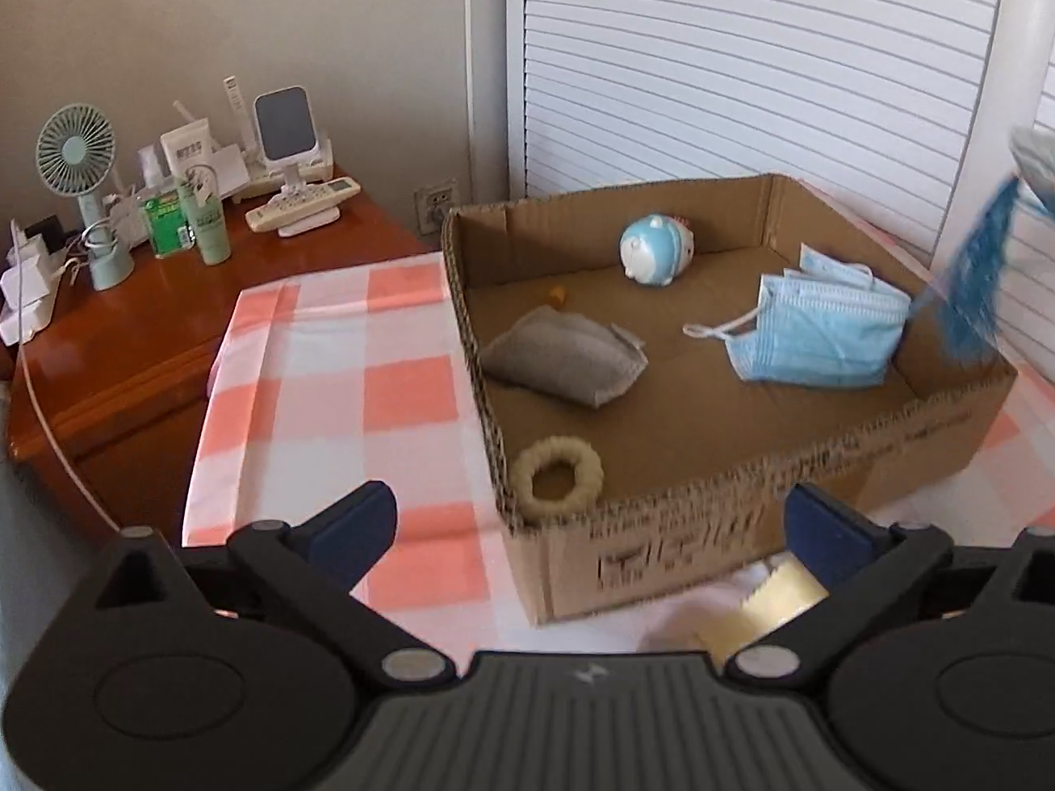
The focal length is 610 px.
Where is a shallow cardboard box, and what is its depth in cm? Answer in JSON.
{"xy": [759, 474], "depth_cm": 20.6}
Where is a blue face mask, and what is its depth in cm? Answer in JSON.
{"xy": [820, 332], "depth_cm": 32.0}
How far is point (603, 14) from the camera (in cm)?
73.3
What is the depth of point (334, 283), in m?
0.42
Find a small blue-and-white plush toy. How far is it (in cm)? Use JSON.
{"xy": [656, 249], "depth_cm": 38.5}
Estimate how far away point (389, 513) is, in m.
0.13
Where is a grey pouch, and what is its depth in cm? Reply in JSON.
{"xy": [566, 361], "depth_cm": 31.6}
